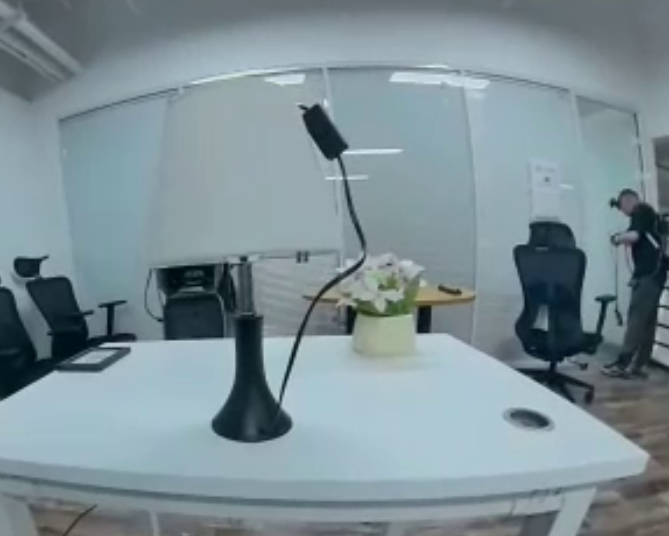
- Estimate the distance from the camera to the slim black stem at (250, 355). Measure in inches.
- about 14.3 inches
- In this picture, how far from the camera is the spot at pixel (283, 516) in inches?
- about 11.2 inches
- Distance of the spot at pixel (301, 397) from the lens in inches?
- about 18.3 inches
